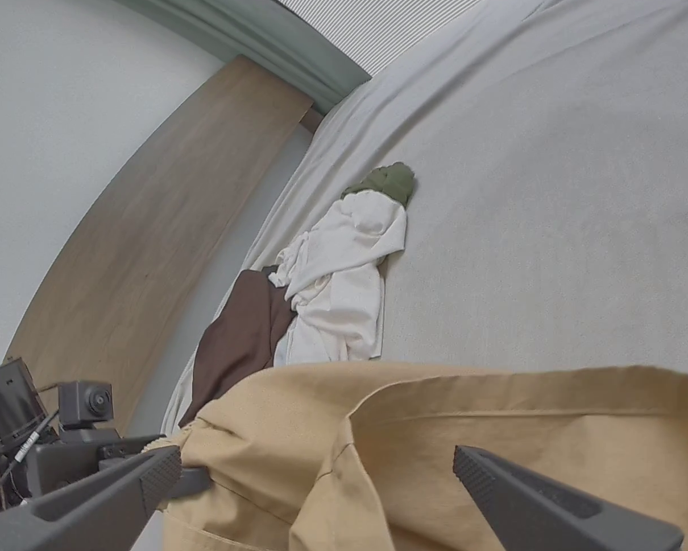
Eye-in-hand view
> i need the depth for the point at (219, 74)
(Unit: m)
Somewhere near 0.980 m.
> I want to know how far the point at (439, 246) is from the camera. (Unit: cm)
About 28.2 cm.
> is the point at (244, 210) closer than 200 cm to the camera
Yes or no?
yes
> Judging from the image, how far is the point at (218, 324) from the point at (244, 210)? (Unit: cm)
About 56.5 cm apart.
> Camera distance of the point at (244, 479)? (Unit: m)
Around 0.121 m.
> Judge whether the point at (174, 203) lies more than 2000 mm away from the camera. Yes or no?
no
